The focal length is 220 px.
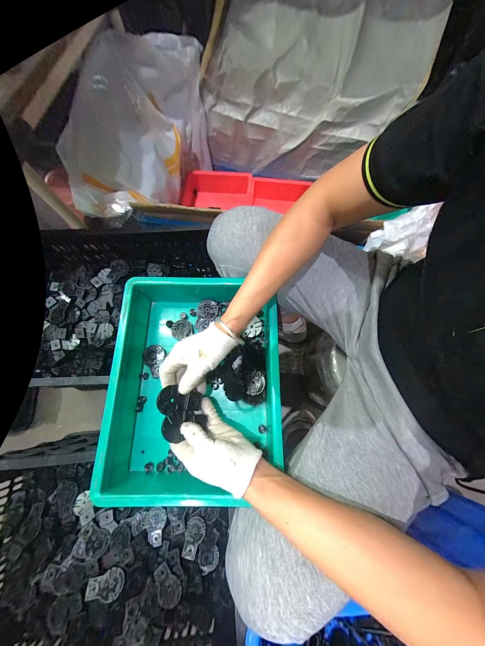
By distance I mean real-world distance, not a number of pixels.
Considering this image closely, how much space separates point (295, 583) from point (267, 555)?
0.034m

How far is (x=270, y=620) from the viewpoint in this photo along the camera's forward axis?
21.5cm

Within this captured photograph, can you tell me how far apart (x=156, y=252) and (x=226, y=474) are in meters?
0.541

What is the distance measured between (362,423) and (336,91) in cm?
86.8

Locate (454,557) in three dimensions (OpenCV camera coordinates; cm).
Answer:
(38.3, 42.4, 39.1)

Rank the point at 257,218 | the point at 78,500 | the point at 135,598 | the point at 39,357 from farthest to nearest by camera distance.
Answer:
the point at 39,357 → the point at 78,500 → the point at 135,598 → the point at 257,218

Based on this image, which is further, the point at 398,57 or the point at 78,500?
the point at 398,57

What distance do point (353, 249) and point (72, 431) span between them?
882 millimetres

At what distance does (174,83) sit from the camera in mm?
650

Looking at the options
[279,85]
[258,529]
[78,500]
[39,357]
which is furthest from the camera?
[279,85]

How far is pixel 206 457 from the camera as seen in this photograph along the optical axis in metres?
0.272

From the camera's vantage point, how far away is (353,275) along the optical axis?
15.09 inches

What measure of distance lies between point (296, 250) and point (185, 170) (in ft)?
2.509

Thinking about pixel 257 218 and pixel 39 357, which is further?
pixel 39 357

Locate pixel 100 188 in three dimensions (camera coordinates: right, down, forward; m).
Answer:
(-0.378, -0.356, 0.575)

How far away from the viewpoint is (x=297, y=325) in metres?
0.654

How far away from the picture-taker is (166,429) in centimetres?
29.4

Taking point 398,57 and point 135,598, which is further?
point 398,57

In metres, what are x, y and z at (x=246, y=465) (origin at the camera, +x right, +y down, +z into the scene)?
(0.005, 0.171, 0.259)

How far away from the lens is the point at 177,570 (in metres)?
0.416

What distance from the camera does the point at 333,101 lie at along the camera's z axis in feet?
2.078

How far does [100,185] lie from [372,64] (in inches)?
32.37

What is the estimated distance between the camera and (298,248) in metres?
0.294
